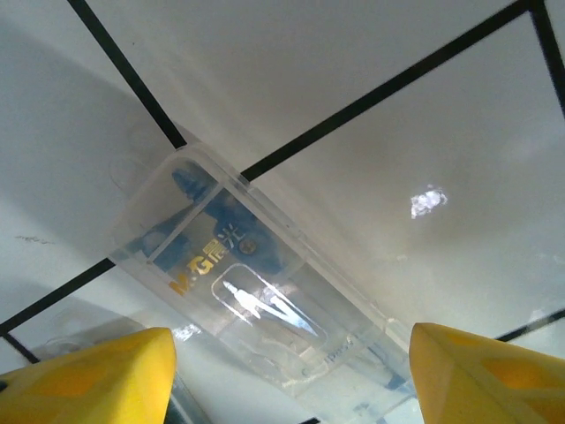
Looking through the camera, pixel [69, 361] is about 0.073 meters away.
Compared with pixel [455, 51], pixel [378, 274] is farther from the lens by 0.025 meters.
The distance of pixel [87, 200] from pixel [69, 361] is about 0.053 meters.
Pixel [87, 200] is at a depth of 0.109 meters.
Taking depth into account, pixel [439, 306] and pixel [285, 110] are 0.085 meters apart.
